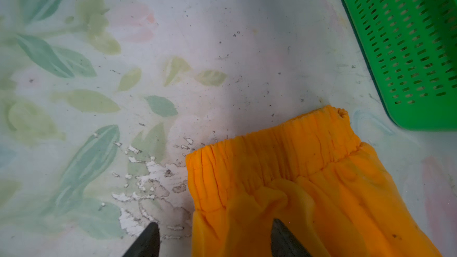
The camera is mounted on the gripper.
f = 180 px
Please give the horizontal and the vertical move that line up the jaws with the green basket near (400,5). Use cm. right by 20.6 centimetres and up by 11.3 centimetres
Which side would I find the orange shorts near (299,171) on relative to my fingers, left or right? right
how far is the green basket in front of gripper along the direction its pointing
Use cm. 16.3 centimetres
